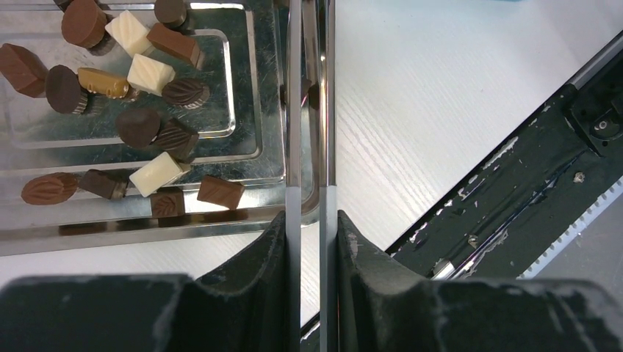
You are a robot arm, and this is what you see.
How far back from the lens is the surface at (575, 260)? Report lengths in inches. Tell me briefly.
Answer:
Around 13.1 inches.
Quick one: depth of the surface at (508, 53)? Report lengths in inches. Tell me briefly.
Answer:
Around 11.9 inches.
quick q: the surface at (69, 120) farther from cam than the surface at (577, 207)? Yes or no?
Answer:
No.
